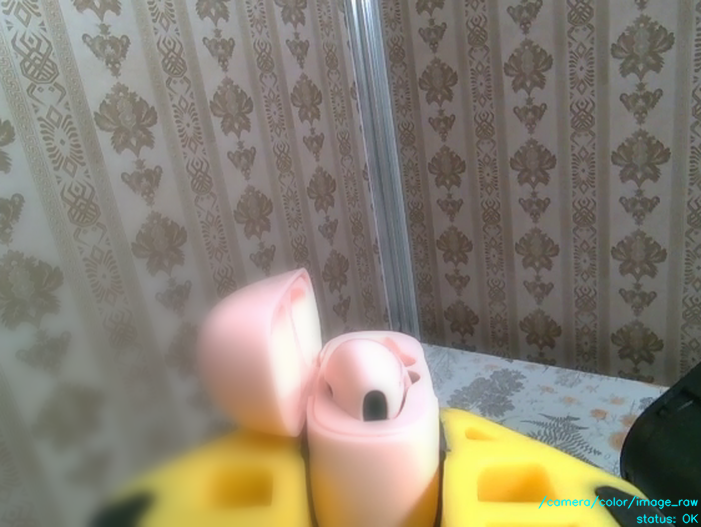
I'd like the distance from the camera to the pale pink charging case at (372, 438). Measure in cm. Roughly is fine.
Around 6 centimetres.
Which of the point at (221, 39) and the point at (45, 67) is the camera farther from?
The point at (221, 39).
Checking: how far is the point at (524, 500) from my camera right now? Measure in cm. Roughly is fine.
Around 7 centimetres.
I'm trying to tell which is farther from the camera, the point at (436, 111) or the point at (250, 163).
The point at (436, 111).
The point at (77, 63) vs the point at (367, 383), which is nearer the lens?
The point at (367, 383).
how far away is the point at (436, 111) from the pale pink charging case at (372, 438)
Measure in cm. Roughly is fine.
Around 77 centimetres.
